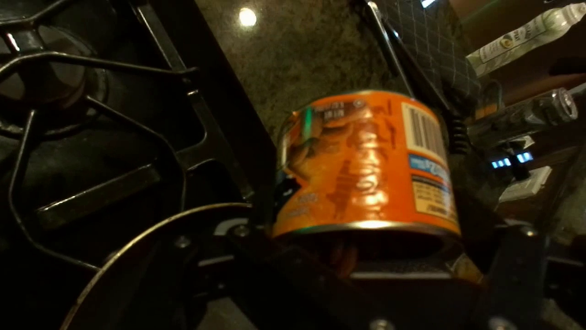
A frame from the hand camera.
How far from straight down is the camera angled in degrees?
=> about 37 deg
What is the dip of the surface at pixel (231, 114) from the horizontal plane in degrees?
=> about 2 deg
